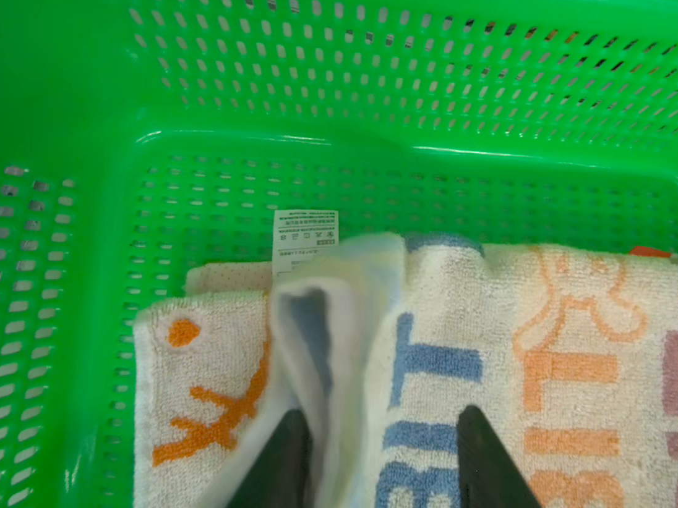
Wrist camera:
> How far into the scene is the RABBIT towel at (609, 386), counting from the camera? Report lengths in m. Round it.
0.17 meters
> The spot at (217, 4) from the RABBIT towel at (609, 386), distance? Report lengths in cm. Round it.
20 centimeters
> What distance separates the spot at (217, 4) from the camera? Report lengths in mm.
132 millimeters
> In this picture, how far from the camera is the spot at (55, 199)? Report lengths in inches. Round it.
7 inches
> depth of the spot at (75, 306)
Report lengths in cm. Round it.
20 centimeters
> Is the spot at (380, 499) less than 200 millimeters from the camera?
Yes
